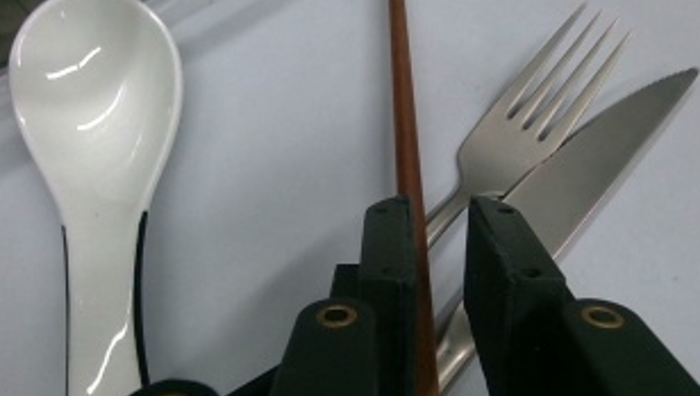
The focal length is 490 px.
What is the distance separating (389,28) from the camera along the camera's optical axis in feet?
0.54

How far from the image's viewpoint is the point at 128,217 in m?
0.12

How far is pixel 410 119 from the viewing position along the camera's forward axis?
147 millimetres

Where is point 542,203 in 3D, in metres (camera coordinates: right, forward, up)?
(0.054, 0.133, -0.002)

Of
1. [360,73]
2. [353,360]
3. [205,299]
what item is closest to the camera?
[353,360]

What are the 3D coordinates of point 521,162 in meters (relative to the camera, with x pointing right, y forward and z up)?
(0.050, 0.140, 0.010)

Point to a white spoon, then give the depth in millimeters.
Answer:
[94, 162], 128 millimeters

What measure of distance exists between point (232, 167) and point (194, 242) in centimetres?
2.4

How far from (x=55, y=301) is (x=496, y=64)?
0.465 ft

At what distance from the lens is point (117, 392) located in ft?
0.33

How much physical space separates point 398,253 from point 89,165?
0.09 m

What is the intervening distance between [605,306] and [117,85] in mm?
130

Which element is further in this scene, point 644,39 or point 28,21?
point 644,39

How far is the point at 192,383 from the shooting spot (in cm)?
6.2

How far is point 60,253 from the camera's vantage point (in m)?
0.13

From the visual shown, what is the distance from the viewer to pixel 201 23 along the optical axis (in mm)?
164

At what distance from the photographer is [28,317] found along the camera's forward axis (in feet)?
0.40

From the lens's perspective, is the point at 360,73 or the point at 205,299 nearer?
the point at 205,299
